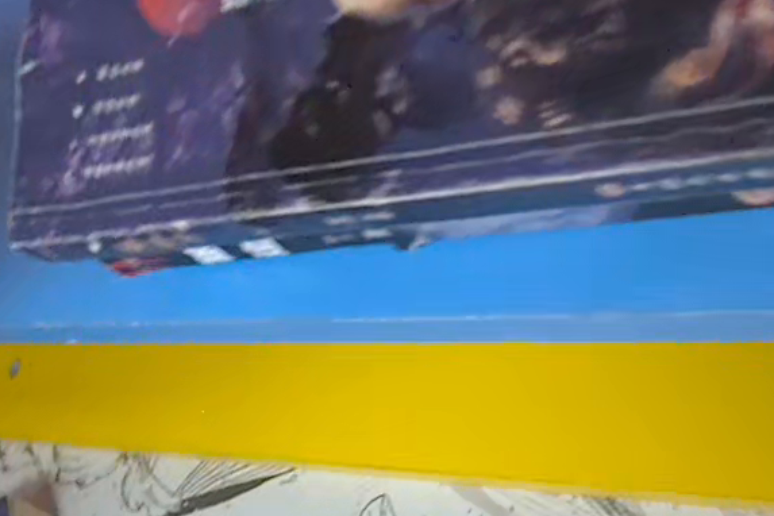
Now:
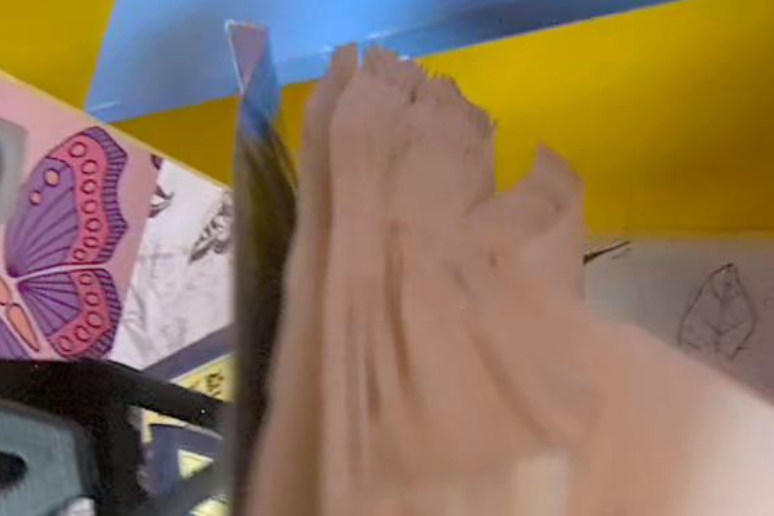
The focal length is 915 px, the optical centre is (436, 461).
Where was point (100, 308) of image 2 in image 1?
out of view
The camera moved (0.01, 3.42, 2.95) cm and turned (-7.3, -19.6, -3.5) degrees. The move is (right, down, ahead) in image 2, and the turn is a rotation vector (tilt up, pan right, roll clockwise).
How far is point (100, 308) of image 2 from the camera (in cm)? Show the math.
Match in image 1: out of view, so can't triangulate
Depth by eye: about 79.0 cm
